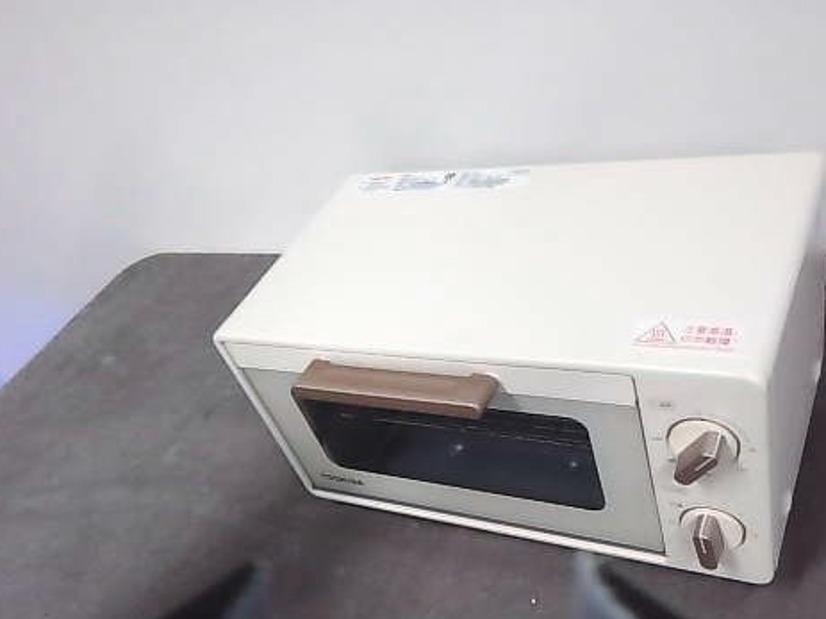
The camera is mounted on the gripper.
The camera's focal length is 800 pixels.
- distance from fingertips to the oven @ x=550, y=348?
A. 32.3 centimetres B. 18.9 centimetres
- A.
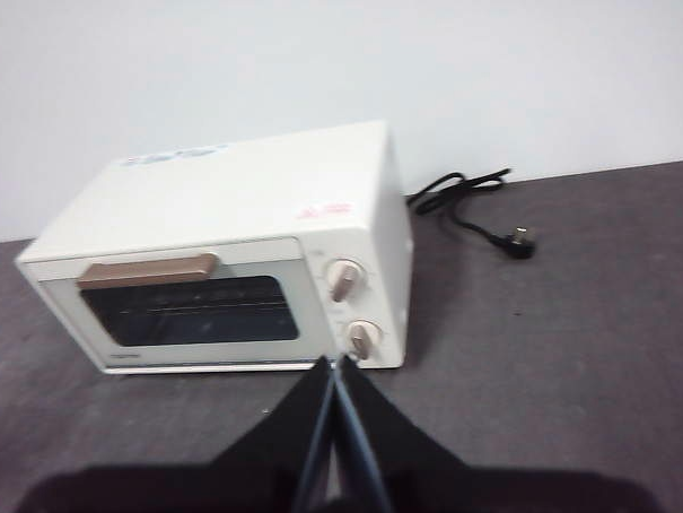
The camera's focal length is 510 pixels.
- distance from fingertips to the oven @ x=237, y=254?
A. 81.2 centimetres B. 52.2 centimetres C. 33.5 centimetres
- C.
